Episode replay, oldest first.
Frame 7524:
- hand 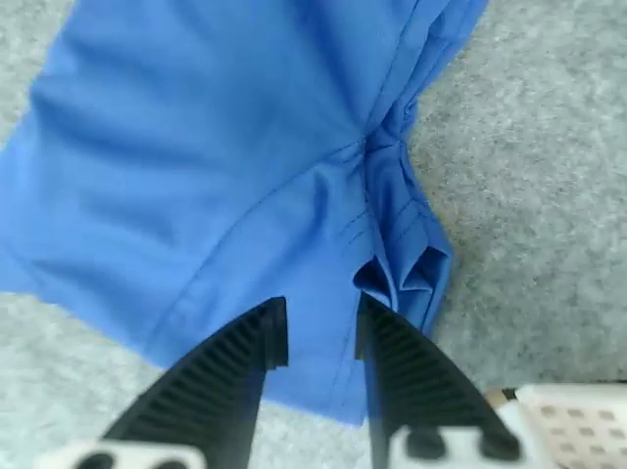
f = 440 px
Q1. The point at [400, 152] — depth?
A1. 7.3 inches

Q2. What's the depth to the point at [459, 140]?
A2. 7.1 inches

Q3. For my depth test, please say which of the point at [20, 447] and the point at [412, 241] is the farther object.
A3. the point at [20, 447]

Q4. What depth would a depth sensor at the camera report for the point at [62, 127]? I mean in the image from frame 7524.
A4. 7.7 inches

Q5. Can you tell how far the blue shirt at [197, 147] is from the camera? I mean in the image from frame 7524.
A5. 7.7 inches

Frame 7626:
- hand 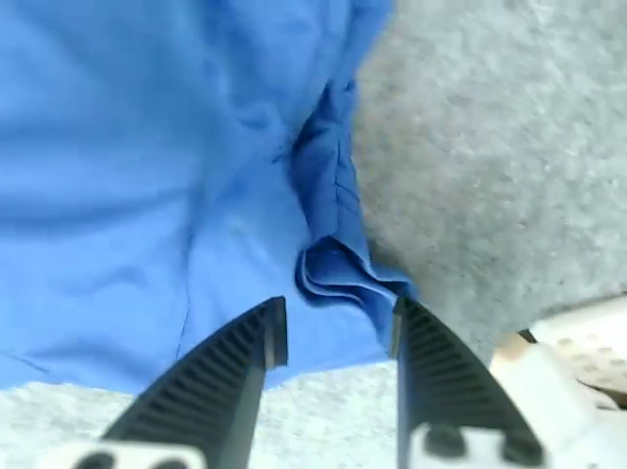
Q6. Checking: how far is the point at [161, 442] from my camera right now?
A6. 3.1 inches

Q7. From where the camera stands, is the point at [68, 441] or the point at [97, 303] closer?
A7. the point at [97, 303]

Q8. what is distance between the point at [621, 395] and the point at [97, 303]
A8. 8.9 inches

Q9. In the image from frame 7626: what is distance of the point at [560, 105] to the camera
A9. 6.6 inches

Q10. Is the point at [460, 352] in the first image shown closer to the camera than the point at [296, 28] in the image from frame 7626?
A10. no

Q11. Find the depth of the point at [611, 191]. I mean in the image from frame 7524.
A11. 6.8 inches

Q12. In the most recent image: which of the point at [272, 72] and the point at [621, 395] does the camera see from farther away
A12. the point at [621, 395]

